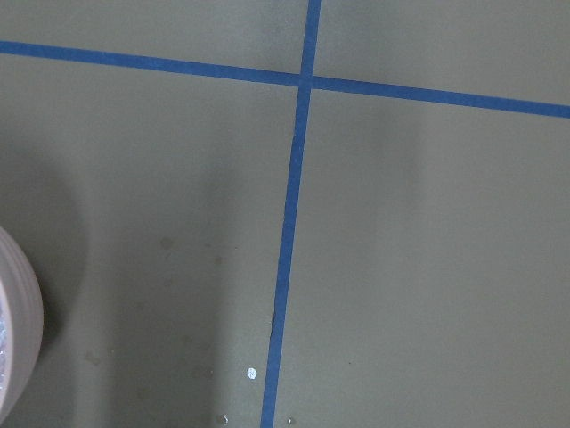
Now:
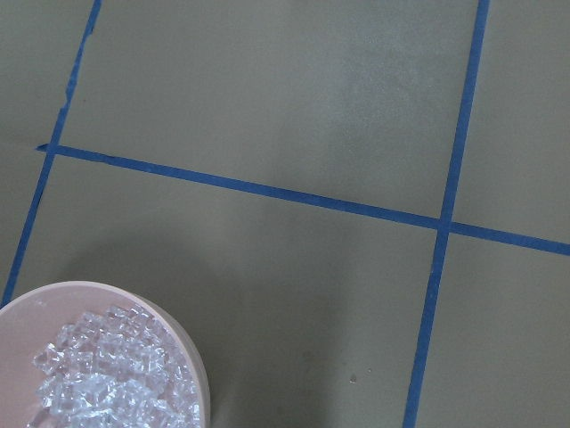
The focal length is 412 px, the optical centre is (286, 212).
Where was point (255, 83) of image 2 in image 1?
out of view
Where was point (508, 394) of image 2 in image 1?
[379, 253]
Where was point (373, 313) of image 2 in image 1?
[235, 186]
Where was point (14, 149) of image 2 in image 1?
out of view
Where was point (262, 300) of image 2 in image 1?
[106, 188]
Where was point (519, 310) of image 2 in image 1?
[388, 166]
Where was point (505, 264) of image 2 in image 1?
[371, 118]
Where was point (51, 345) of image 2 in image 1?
out of view
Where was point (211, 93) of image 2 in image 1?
out of view
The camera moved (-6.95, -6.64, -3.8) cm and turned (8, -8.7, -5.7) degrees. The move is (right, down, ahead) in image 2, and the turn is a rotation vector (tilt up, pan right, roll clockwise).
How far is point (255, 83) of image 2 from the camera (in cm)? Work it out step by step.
Match in image 1: out of view, so can't triangulate
Depth by eye ≈ 42.1 cm
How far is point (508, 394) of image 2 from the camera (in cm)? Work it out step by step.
Match in image 1: (379, 253)
Lens distortion: small
Without the rotation = (379, 253) rotated by (-8, 8.7, 5.7) degrees = (443, 329)
Disparity in x = 443 − 508 = -65 px
Pixels from centre = 443 − 286 = 157 px
Depth = (focal length × move right − pixels from centre × move ahead) / disparity = (412 × (-6.95) − 157 × (-3.8)) / (-65) = (-2863.4 − (-596.6)) / (-65) = -2266.8 / (-65) = 34.9 cm
